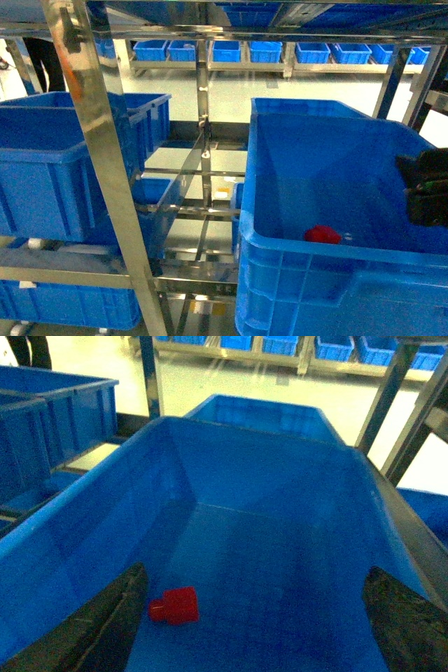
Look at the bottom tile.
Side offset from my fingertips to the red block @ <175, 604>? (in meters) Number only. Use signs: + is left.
0.073

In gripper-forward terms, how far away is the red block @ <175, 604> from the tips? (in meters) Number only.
0.161

